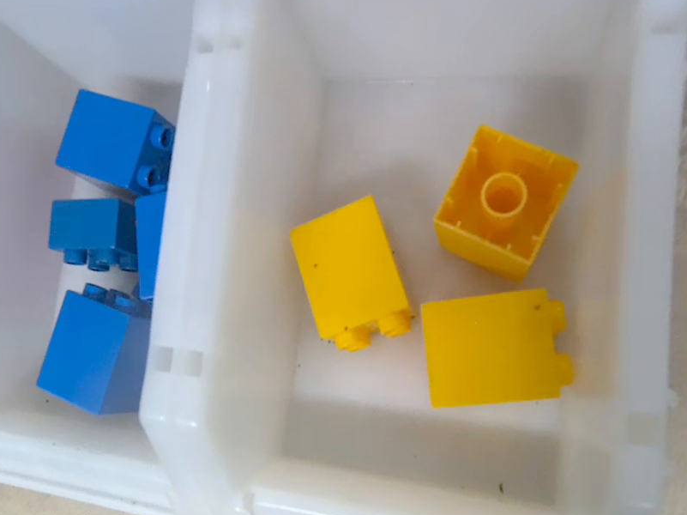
(1) If the picture were reflected across its vertical centre line, is the yellow lego at (x=512, y=180) then to the left or right of the small blue brick at (x=117, y=137)? Answer in JSON.
Solution: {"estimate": "left"}
(2) If the camera image is displayed rotated a half-turn, which side, right or left, would the yellow lego at (x=512, y=180) be on relative to the small blue brick at (x=117, y=137)? Answer in JSON.
Solution: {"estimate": "left"}
